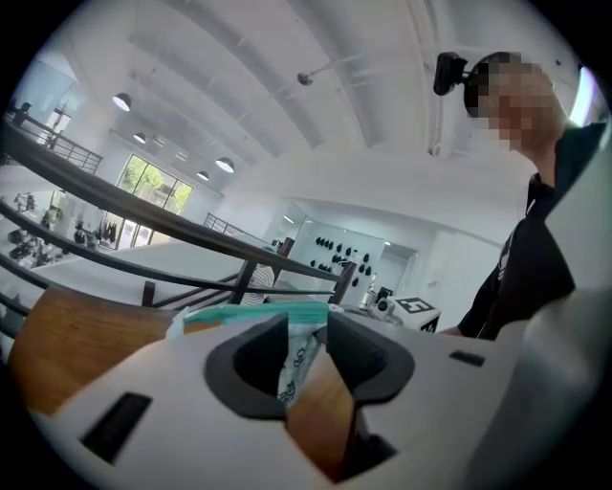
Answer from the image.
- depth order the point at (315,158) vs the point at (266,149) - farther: point at (266,149)
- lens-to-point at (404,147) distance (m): 2.12
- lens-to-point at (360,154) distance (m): 2.59
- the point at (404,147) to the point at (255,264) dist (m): 3.18
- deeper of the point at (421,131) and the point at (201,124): point at (201,124)
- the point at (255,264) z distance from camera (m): 0.73
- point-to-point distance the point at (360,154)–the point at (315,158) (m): 1.16
